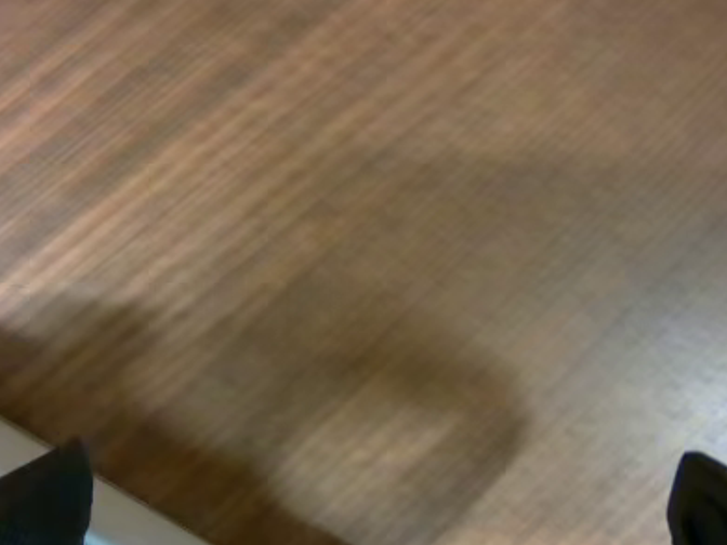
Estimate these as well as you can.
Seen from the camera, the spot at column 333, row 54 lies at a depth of 12 centimeters.
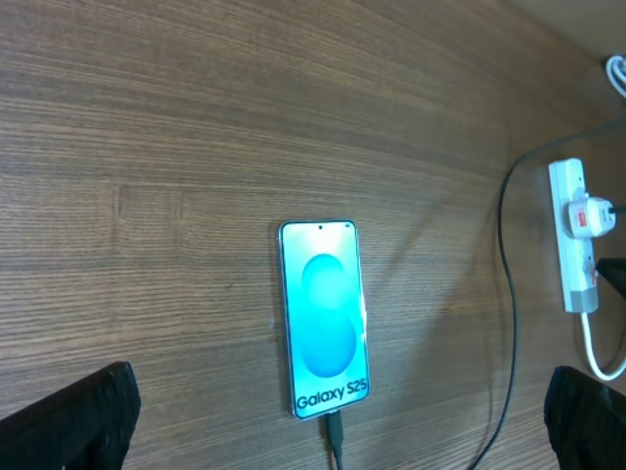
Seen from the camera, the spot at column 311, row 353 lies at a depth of 32 centimeters.
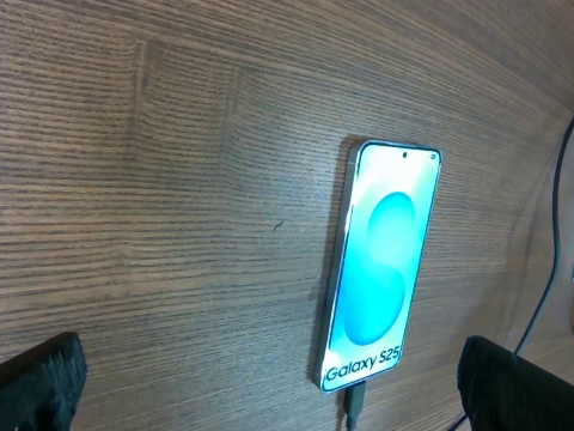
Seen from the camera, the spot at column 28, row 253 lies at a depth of 12 centimeters.
